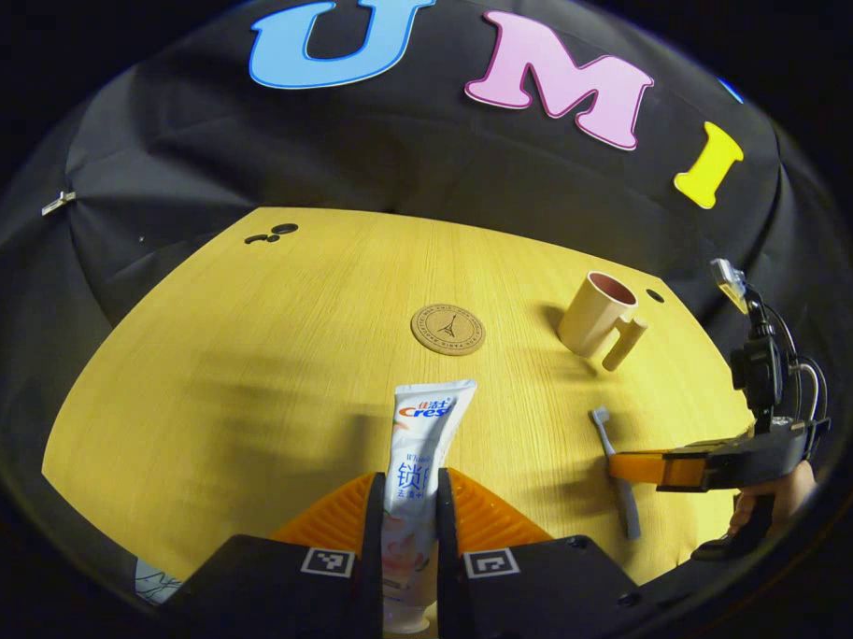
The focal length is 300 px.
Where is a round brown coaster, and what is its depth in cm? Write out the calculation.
Pixel: (446, 328)
Edge pixels: (411, 320), (483, 338)
Span in the image = sqrt((483 - 411)**2 + (338 - 320)**2) = 74 px
Actual span ~ 8.9 cm
Depth = focal length * actual span / span in the image = 300 * 8.9 / 74 = 36.1 cm
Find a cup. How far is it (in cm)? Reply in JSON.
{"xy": [604, 305], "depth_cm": 30.1}
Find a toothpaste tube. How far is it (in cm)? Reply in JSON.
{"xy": [429, 404], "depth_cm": 14.7}
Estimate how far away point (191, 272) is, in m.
0.369
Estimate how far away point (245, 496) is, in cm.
17.9
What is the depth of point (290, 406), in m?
0.247
